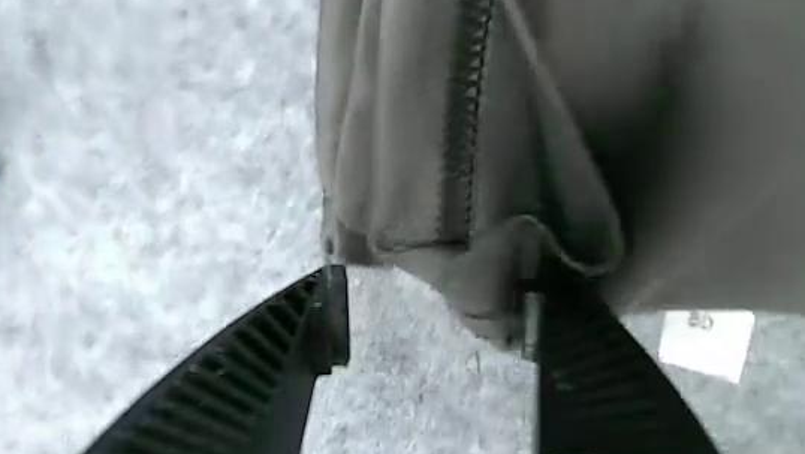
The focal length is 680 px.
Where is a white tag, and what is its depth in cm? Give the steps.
Pixel: (702, 340)
Edges: (662, 329), (747, 349)
Apparent size = sqrt((747 - 662)^2 + (349 - 329)^2) = 87 px
True size: about 2.1 cm
Distance from the camera = focal length * true size / apparent size = 680 * 2.1 / 87 = 16.4 cm
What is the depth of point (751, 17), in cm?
11.4
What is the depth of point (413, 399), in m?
0.165
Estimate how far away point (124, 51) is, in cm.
12.1
